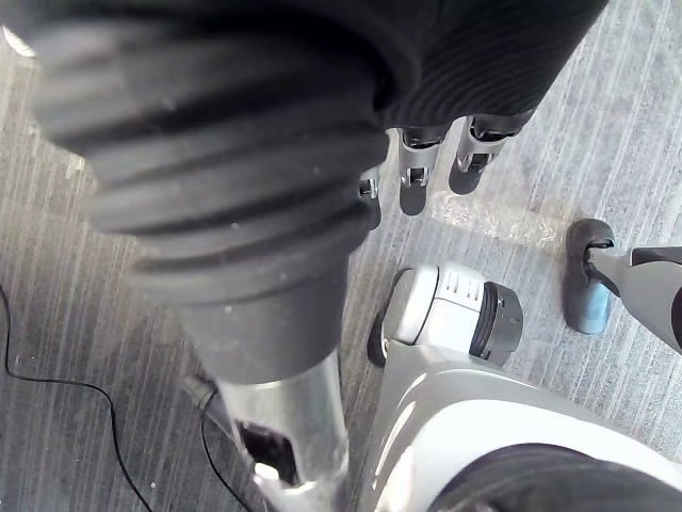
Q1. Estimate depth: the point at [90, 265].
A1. 0.670 m

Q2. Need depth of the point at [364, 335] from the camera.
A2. 0.626 m

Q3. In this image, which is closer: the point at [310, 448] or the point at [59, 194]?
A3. The point at [310, 448]

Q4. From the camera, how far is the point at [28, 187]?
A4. 0.665 m

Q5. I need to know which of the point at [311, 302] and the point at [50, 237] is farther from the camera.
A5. The point at [50, 237]

